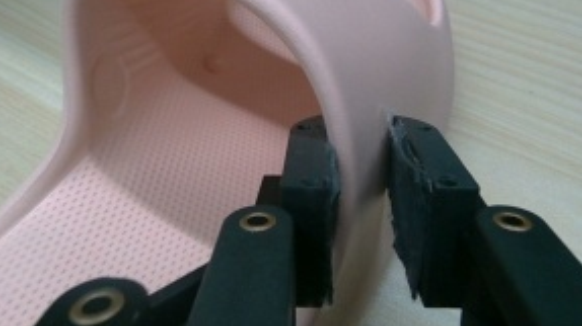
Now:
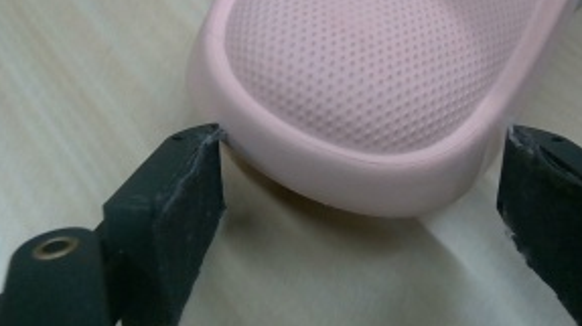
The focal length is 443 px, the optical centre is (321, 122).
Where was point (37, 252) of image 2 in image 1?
on the gripper
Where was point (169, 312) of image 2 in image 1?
on the gripper
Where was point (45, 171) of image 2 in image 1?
out of view
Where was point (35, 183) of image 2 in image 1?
out of view
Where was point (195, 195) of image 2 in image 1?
on the gripper
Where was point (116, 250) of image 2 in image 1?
on the gripper
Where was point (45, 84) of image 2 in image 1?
out of view
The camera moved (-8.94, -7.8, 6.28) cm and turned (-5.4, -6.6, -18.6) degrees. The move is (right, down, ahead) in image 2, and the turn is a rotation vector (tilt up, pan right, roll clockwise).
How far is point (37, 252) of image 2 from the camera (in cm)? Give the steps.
Match in image 1: it moves with the camera, so can't triangulate
Depth by eye ≈ 5.9 cm
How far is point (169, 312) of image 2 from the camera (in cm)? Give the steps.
Match in image 1: it moves with the camera, so can't triangulate
Depth by eye ≈ 6.6 cm
